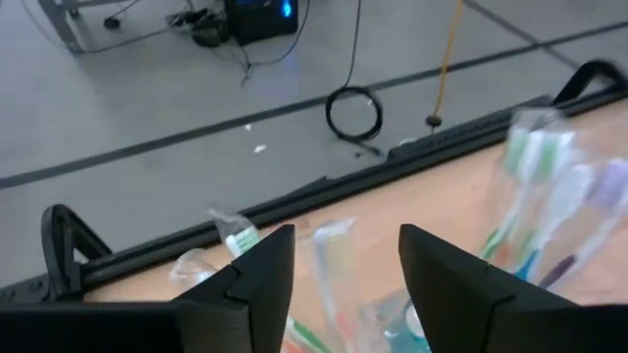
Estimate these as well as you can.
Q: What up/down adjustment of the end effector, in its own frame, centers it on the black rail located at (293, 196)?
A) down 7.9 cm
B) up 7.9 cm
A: A
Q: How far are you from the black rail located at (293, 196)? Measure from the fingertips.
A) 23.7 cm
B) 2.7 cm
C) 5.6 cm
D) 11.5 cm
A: A
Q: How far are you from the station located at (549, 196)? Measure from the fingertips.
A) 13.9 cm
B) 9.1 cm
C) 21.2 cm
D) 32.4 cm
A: A
